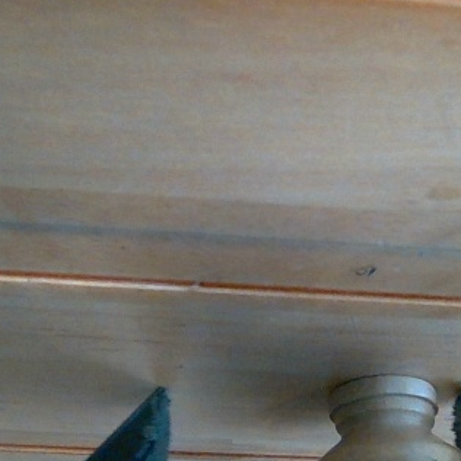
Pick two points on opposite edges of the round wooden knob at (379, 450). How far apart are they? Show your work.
Real size ≈ 2.1 cm
Endpoints: (330, 450), (460, 450)
Apparent size = 460 - 330 = 130 px
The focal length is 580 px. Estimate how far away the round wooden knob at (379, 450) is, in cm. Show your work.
Distance from the camera = focal length * real size / apparent size = 580 * 2.1 / 130 = 9.4 cm
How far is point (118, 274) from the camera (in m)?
0.070
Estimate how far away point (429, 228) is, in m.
0.063
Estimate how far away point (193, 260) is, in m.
0.067
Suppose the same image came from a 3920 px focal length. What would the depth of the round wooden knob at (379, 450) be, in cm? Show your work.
Distance from the camera = focal length * real size / apparent size = 3920 * 2.1 / 130 = 63.3 cm
